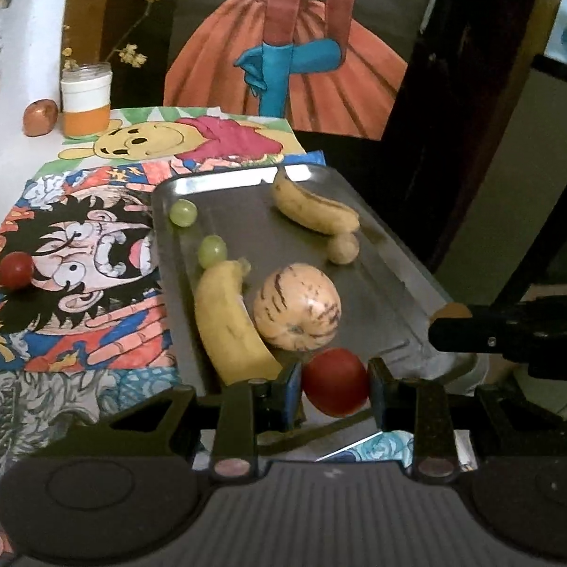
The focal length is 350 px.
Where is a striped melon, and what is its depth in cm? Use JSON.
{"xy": [298, 305], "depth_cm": 19.6}
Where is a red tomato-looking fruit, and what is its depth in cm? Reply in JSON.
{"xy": [334, 381], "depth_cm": 13.9}
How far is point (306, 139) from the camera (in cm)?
87.5
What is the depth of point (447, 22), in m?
0.721
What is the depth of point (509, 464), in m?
0.056
